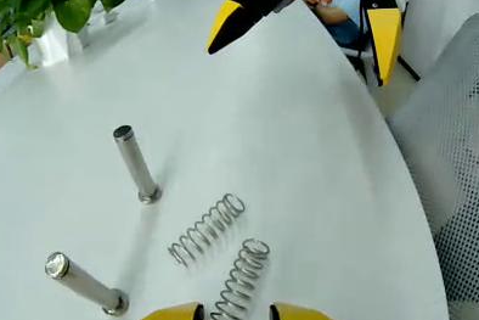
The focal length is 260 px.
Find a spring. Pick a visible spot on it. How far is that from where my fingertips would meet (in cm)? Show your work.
Where the fingertips would meet: pixel (238, 316), depth ≈ 11.6 cm
Spring: pixel (199, 237), depth ≈ 15.1 cm
Ahead = object depth - fingertip depth = 15.1 - 11.6 = 3.5 cm
Right of the fingertips ≈ -2.2 cm
Down from the fingertips ≈ -3.3 cm
Straight-line distance = √(ahead² + right² + down²) = √(3.5² + (-2.2)² + (-3.3)²) = 5.3 cm
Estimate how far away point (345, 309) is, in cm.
11.9
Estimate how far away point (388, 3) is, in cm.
9.5
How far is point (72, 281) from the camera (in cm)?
8.6
